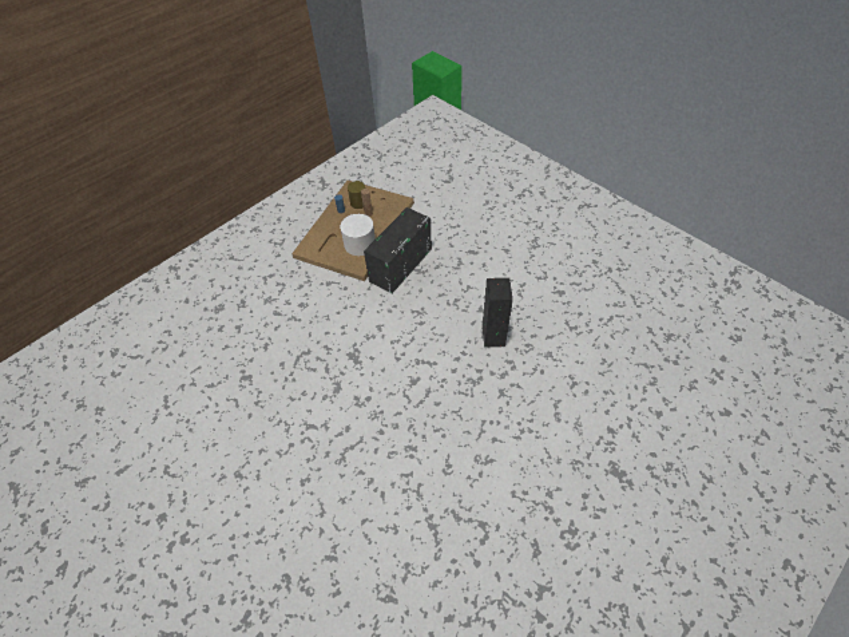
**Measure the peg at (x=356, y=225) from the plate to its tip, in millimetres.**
about 36mm

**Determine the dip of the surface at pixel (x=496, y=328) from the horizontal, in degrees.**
about 90 deg

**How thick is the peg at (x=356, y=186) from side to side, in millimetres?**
about 25mm

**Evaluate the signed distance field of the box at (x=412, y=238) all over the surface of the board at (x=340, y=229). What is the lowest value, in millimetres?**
about 6mm

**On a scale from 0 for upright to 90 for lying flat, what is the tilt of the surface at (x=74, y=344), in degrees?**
about 90 deg

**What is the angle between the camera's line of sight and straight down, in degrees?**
about 36 deg

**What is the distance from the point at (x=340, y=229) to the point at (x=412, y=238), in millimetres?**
about 134mm

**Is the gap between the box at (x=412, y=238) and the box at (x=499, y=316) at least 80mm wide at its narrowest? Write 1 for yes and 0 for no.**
1

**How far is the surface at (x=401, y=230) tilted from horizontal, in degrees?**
about 0 deg

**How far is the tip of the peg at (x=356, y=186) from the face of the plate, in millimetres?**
about 31mm

